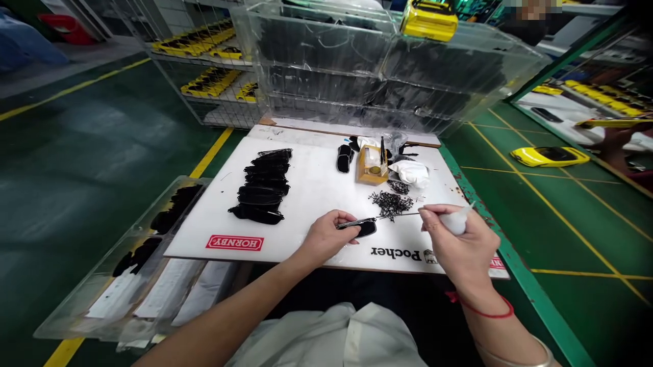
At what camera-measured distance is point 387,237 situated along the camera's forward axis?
304 mm

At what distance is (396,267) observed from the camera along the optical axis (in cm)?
27.7

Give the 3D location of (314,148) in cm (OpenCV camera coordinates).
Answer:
(-2.5, -13.0, 44.1)

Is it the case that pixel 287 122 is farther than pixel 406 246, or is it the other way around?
pixel 287 122

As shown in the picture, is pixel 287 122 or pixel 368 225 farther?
pixel 287 122

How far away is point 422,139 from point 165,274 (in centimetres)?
110.8

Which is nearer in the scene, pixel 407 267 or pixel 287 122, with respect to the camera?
pixel 407 267

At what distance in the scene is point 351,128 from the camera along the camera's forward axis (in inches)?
20.78

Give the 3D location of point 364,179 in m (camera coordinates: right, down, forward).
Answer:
(0.091, -0.010, 0.351)

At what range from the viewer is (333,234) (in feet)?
0.776

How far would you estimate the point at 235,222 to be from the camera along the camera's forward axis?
11.34 inches

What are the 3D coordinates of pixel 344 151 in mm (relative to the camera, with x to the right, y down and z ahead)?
(57, -116, 436)

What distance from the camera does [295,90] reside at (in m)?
0.427

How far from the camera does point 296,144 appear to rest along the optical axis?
44.1cm

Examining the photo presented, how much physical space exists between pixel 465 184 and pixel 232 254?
60.8 cm

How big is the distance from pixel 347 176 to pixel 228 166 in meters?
0.282

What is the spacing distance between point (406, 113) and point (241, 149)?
506 mm

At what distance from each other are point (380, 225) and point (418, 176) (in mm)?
176

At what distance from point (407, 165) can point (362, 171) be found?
11.4 cm

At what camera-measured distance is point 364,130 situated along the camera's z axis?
527 mm

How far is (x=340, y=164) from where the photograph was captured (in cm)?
40.7
